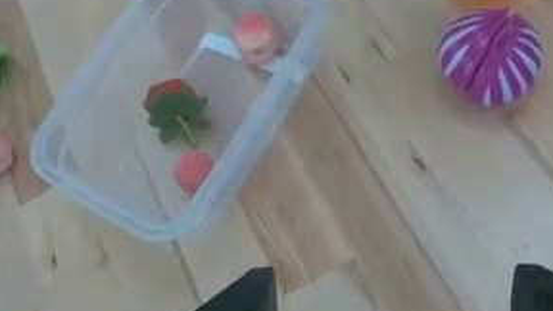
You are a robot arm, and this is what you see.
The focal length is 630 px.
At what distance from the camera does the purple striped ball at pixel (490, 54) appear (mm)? 325 millimetres.
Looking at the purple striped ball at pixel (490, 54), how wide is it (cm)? 5.4 centimetres.
